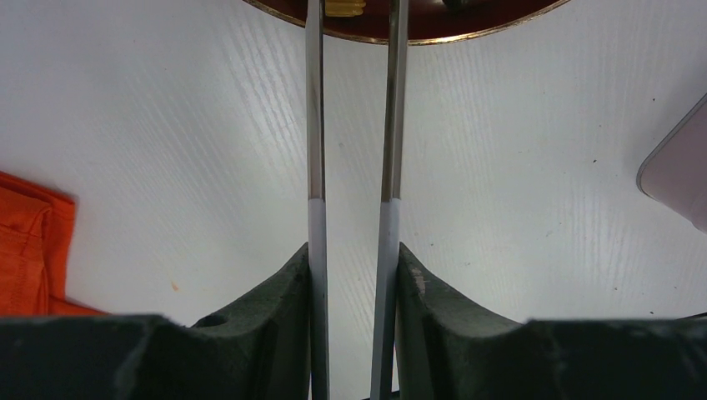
Do the gripper's fingertips sit within 0.7 inches of the metal tweezers seen at column 388, row 237, measured in a straight line? No
hey, quick one: if someone slid the metal tweezers seen at column 388, row 237 over to the orange cloth seen at column 35, row 208, would it be getting closer to the camera or farther from it? Farther
Seen from the wrist camera, is moving the orange cloth seen at column 35, row 208 toward the red plate seen at column 440, row 25 a move to the right or to the left? Right
